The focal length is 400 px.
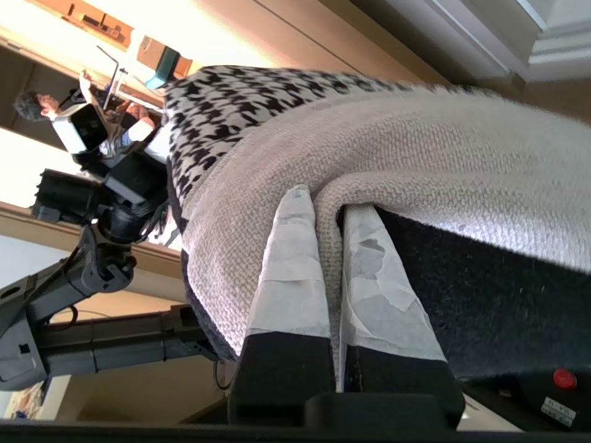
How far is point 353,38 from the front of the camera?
36.54 inches

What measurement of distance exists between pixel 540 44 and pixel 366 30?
1.367 feet

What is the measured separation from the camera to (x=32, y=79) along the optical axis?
14.083 ft

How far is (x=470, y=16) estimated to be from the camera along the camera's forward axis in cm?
82.8

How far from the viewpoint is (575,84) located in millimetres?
886

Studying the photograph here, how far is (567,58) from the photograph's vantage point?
2.874 ft

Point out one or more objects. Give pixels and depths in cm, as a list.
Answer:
- person (33, 104): 306.8 cm

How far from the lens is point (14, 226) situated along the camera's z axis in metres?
1.246

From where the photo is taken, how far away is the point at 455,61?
98.2 cm

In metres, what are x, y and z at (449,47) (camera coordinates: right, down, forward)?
(0.369, -0.416, 0.953)

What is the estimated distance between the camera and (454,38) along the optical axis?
35.99 inches

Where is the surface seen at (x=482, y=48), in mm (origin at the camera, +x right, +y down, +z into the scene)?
(429, -395, 912)
